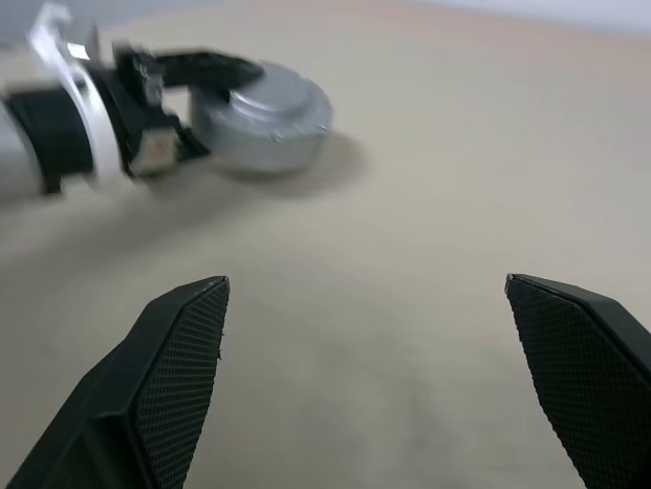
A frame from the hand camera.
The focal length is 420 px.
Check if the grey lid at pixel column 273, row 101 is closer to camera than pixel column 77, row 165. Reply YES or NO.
NO
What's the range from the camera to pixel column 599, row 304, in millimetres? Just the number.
75
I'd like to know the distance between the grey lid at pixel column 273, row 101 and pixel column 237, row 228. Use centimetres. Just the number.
7.9
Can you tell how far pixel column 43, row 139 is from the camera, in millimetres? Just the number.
190
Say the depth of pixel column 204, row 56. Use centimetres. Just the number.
23.0
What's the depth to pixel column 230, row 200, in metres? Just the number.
0.271
